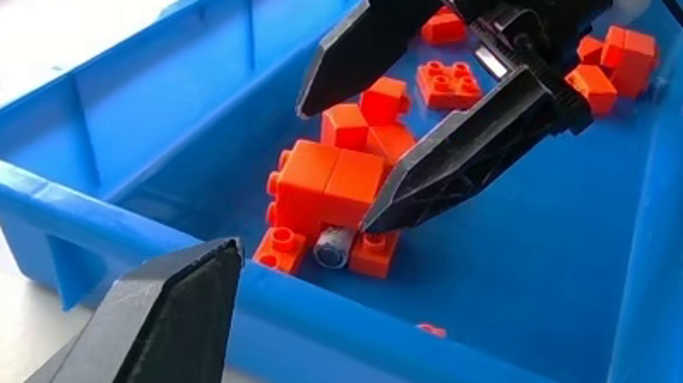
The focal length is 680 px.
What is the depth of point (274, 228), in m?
0.25
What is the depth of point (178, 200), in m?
0.27
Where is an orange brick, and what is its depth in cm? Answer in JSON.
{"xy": [372, 250], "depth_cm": 25.1}
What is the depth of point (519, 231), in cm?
29.1
